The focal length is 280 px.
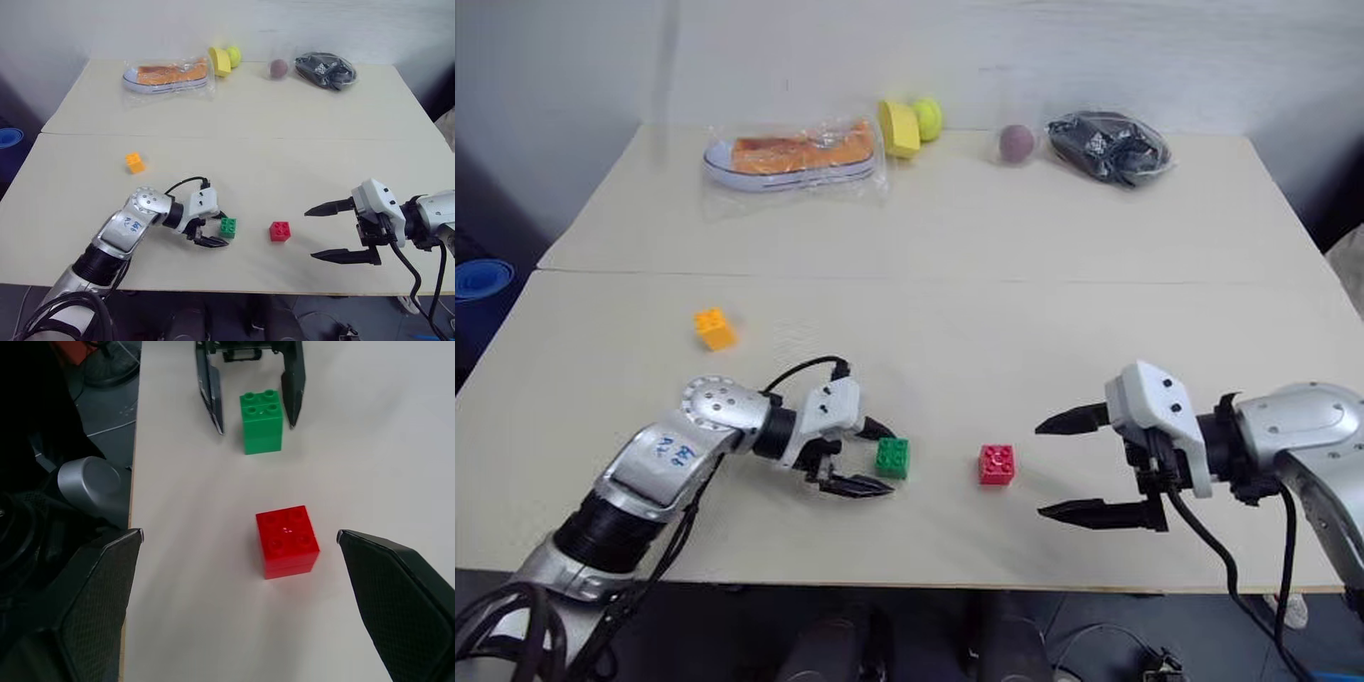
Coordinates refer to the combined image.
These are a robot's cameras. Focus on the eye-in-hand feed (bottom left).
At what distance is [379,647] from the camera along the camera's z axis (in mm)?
77

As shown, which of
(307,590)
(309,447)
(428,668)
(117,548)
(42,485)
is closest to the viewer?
(428,668)

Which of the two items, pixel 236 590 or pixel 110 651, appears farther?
pixel 236 590

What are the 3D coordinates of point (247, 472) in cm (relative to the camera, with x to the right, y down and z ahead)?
(2.0, -3.3, 23.6)

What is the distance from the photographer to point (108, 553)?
0.074 meters

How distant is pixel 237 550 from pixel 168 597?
5.7cm

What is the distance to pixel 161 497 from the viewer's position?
0.235m

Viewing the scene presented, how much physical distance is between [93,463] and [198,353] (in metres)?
0.238

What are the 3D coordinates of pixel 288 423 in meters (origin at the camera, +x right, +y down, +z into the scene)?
(0.059, -0.080, 0.254)

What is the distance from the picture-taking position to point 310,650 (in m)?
0.159

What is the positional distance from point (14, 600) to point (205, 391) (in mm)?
267

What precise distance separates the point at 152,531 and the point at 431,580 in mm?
186

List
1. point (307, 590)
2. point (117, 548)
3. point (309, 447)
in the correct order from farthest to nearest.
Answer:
point (309, 447) > point (307, 590) > point (117, 548)

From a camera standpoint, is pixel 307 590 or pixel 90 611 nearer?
pixel 90 611

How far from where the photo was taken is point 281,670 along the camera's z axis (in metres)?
0.157

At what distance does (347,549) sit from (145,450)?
0.217 m

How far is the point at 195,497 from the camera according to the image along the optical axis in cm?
23.1

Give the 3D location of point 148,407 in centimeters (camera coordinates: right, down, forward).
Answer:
(-8.2, -11.3, 30.3)

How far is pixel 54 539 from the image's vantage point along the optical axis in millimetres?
301

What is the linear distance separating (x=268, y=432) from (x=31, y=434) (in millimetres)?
825

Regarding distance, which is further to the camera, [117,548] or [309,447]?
[309,447]

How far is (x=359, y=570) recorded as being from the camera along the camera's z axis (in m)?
0.089

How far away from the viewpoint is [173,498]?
0.233 meters
